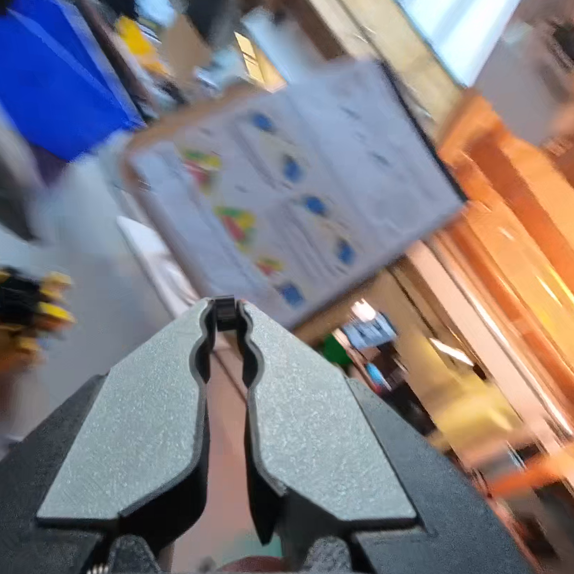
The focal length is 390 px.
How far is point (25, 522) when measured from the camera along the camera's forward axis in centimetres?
5.2

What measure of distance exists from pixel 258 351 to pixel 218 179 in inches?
17.25

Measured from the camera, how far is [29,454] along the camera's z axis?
64mm

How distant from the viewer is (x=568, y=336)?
517.0 cm

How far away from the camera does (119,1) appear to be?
9.287ft

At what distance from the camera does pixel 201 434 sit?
7.4 cm

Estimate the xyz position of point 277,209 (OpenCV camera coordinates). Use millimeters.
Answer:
(-19, -96, 525)

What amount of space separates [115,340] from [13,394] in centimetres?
13.5

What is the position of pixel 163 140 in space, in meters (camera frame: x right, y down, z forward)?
(-0.160, -0.179, 0.494)

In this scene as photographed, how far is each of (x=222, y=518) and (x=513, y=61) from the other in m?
3.489

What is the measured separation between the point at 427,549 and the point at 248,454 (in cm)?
3.6

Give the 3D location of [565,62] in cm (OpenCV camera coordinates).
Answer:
(164.7, -132.8, 290.1)

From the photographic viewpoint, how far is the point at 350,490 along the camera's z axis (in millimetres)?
67

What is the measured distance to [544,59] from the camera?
2937 millimetres

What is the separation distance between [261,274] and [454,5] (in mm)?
6590

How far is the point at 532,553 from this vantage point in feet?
12.464

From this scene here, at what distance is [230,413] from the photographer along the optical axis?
1.549 ft
